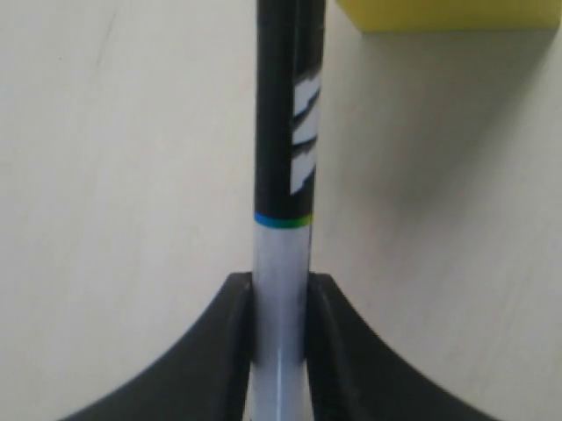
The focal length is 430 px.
point (237,284) depth (from camera): 11 cm
estimated depth of the marker at pixel (284,174): 9 cm
depth reading for the yellow cube at pixel (448,14): 13 cm
point (372,360) depth value: 8 cm
point (176,122) depth: 19 cm
d(the marker at pixel (284,174), the yellow cube at pixel (448,14)): 8 cm
dist point (176,122) to point (237,284): 11 cm
